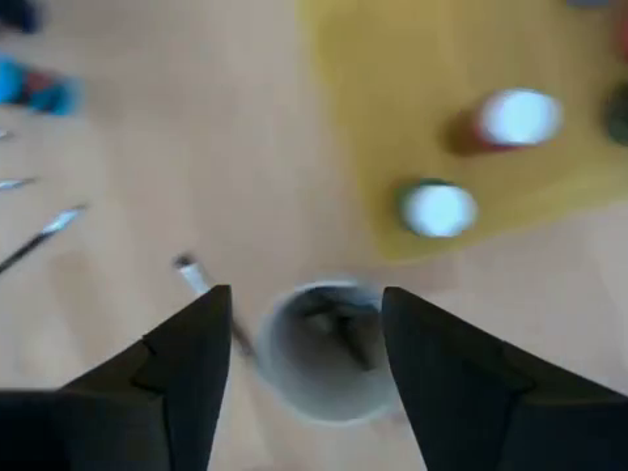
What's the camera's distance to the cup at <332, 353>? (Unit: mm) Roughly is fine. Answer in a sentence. From the viewpoint of this photo, the cup at <332, 353> is 272 millimetres away.
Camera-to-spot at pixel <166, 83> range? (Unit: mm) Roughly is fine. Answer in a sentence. From where the picture was taken, the spot at pixel <166, 83> is about 325 millimetres away.
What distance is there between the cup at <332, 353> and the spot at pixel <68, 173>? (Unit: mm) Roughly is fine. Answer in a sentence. The segment joining the cup at <332, 353> and the spot at pixel <68, 173> has a length of 263 millimetres.
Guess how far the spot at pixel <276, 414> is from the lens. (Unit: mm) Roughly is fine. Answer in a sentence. Seen from the camera, the spot at pixel <276, 414> lies at a depth of 357 millimetres.
